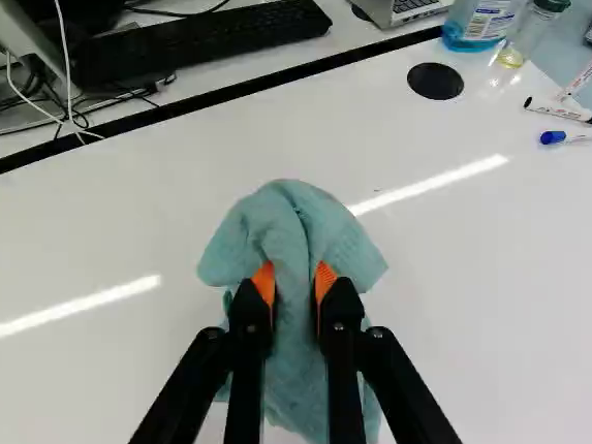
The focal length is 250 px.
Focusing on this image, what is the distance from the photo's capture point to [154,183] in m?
0.34

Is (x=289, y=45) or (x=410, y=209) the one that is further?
(x=289, y=45)

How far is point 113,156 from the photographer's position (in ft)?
1.18

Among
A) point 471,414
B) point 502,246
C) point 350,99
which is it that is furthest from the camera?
point 350,99

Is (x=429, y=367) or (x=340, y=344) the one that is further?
(x=429, y=367)

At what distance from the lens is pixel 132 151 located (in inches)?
14.35

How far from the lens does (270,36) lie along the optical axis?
1.425 feet

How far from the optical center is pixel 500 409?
227 mm

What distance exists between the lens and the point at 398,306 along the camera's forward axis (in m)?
0.27

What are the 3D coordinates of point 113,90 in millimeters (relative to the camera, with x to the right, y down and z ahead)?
(-297, -214, 395)

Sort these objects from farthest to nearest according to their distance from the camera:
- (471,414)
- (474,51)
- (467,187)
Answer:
(474,51) → (467,187) → (471,414)

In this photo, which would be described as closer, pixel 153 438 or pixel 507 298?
pixel 153 438

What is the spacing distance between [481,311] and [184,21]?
0.64 meters

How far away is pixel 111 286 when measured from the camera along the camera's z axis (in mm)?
281

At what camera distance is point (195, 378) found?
100 millimetres

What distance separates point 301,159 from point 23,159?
427mm

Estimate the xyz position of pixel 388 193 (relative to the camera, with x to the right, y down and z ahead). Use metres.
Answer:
(0.122, -0.037, 0.328)

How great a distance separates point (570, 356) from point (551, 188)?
208mm

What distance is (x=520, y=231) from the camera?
0.988ft

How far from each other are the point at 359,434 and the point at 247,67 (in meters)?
0.50

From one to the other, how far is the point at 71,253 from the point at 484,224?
0.51 metres

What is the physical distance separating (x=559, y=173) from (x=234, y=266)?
0.45 metres

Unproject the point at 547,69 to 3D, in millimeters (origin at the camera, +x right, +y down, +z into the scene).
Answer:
(434, -264, 422)
